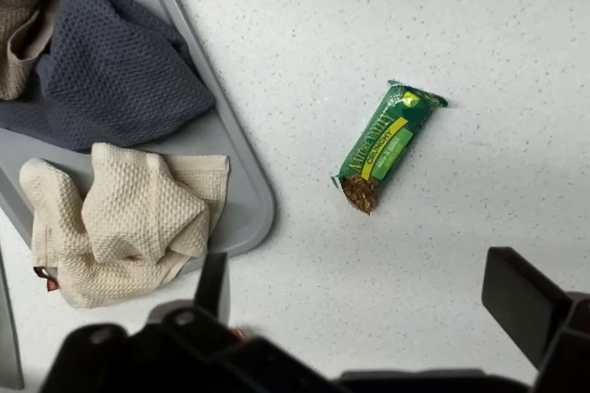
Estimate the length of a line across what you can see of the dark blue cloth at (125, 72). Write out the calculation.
True size: about 15.3 cm
Edge pixels: (77, 150), (159, 19)
Apparent size = sqrt((159 - 77)^2 + (150 - 19)^2) = 155 px
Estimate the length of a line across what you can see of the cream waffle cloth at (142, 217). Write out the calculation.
True size: about 22.1 cm
Edge pixels: (33, 235), (223, 204)
Apparent size = sqrt((223 - 33)^2 + (235 - 204)^2) = 193 px
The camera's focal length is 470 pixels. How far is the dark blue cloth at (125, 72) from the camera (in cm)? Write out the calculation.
Depth = focal length * true size / apparent size = 470 * 15.3 / 155 = 46.4 cm
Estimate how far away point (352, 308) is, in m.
0.535
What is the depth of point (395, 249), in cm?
49.7
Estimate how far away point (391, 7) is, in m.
0.412
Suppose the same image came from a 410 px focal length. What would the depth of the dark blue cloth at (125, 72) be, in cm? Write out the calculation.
Depth = focal length * true size / apparent size = 410 * 15.3 / 155 = 40.5 cm
